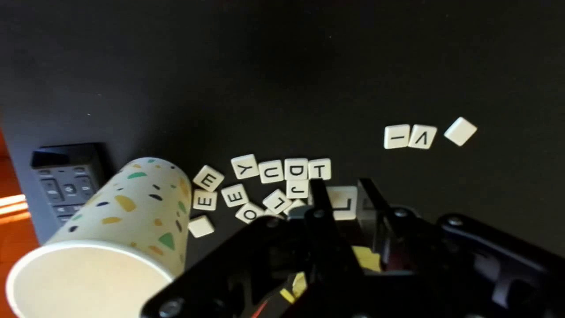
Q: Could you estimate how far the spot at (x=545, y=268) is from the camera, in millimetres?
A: Around 95 millimetres.
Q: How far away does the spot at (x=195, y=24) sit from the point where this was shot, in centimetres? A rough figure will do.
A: The spot at (x=195, y=24) sits about 21 centimetres away.
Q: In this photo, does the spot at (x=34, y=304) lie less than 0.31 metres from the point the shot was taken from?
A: yes
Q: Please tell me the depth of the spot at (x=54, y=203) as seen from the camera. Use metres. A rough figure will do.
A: Approximately 0.25 metres.
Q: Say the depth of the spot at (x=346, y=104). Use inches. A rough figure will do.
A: I'd estimate 9 inches.
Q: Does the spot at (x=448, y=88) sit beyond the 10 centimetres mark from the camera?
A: yes
